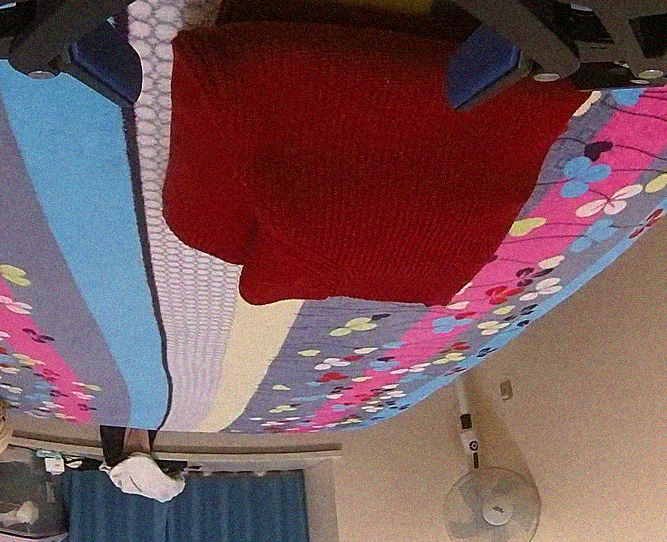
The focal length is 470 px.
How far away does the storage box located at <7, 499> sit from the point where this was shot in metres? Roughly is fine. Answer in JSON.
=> {"estimate_m": 1.6}
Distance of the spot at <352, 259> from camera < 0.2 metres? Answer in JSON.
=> {"estimate": false}
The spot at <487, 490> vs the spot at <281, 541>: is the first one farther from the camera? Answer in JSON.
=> {"estimate": false}
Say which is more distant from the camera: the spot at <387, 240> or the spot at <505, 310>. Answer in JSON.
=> {"estimate": "spot at <505, 310>"}
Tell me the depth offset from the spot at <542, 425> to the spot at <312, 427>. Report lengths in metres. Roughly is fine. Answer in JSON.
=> {"estimate_m": -0.3}
